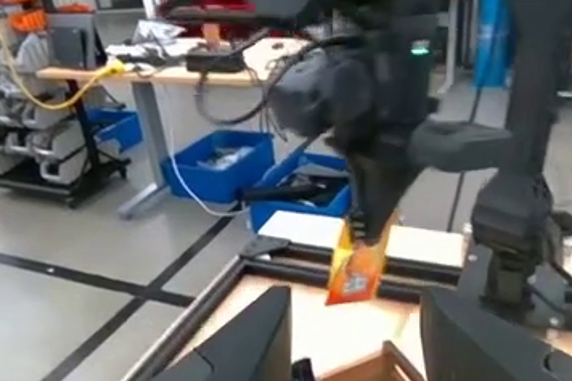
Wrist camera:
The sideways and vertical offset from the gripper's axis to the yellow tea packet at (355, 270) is 23 mm right and 113 mm down.
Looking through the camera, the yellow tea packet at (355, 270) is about 392 mm away.
